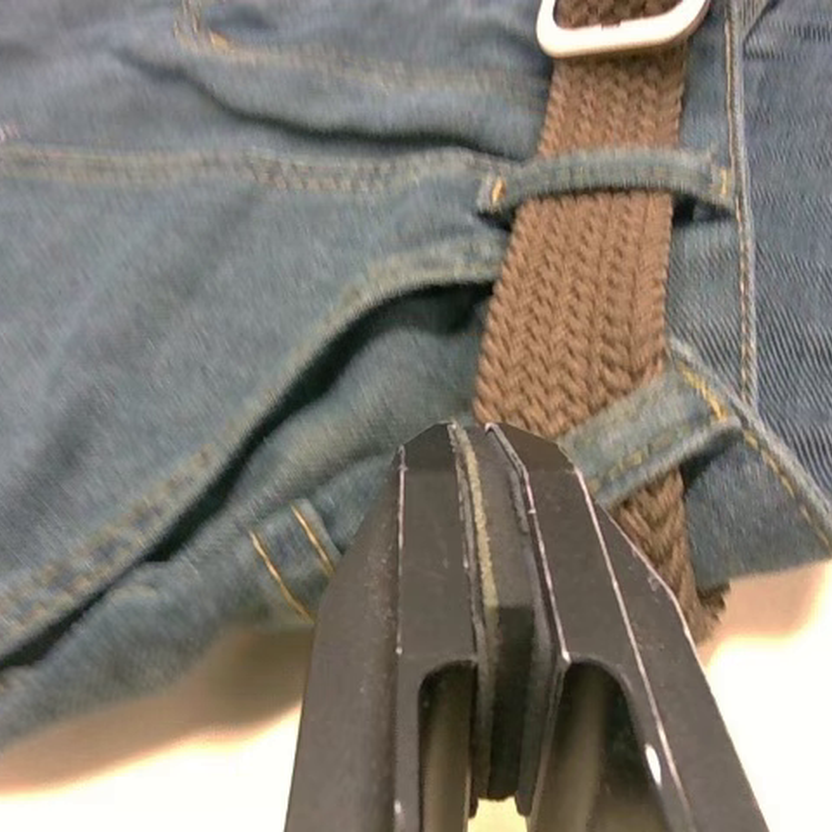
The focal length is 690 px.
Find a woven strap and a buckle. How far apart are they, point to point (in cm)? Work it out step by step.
Woven strap: at (576, 328), depth ≈ 12.3 cm
Buckle: at (661, 30), depth ≈ 16.4 cm
Gap across the image ≈ 8.3 cm
Depth gap = 16.4 - 12.3 = 4.1 cm
Distance = sqrt(gap across the image^2 + depth gap^2) = sqrt(8.3^2 + 4.1^2) = 9.3 cm
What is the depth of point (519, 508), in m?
0.069
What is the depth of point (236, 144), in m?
0.202
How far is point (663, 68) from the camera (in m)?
0.167
